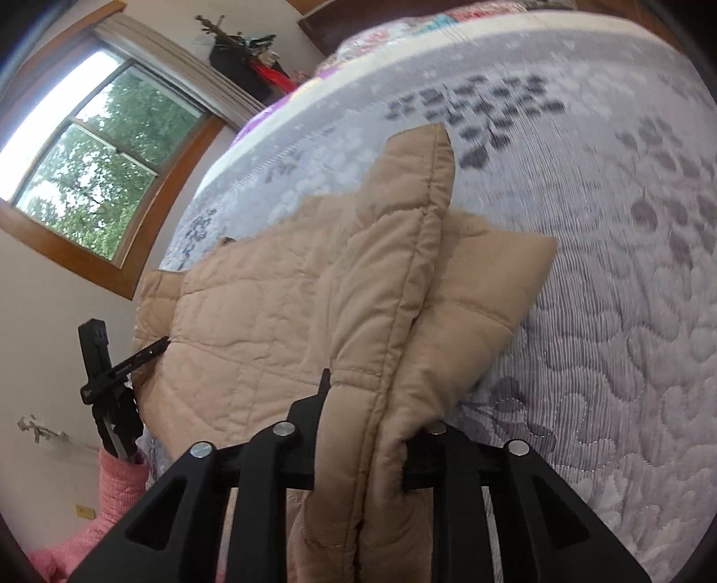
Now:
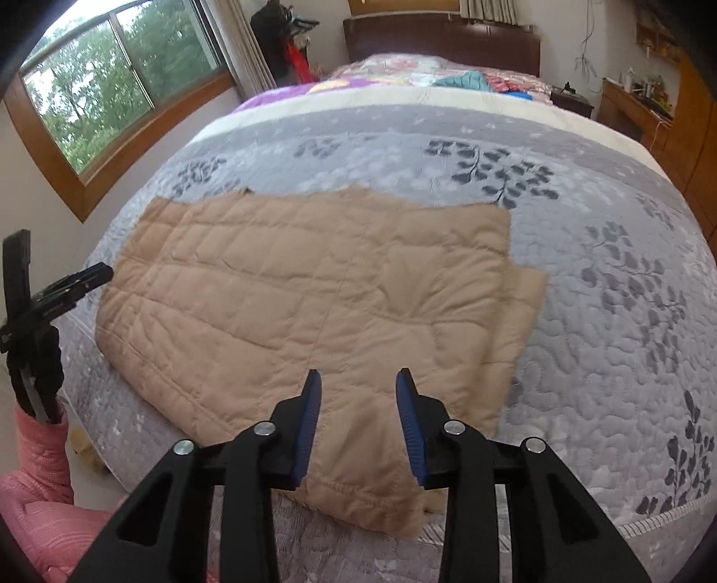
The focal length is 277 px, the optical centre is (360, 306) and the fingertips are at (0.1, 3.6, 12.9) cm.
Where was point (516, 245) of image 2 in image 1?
[525, 198]
